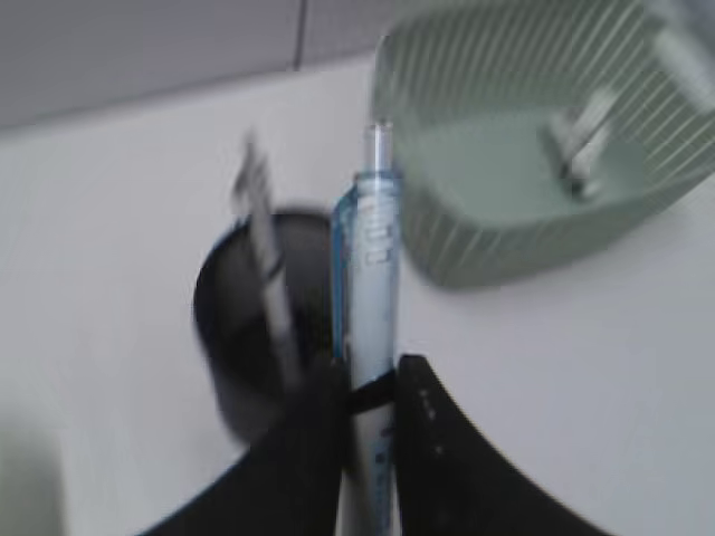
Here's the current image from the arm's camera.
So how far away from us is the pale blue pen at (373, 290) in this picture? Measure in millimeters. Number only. 106
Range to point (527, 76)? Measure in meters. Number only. 0.422
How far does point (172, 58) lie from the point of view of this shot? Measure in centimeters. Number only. 37.5
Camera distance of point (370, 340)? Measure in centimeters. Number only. 10.7
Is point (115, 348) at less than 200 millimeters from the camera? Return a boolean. false
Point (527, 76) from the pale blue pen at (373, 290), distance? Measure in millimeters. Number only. 368
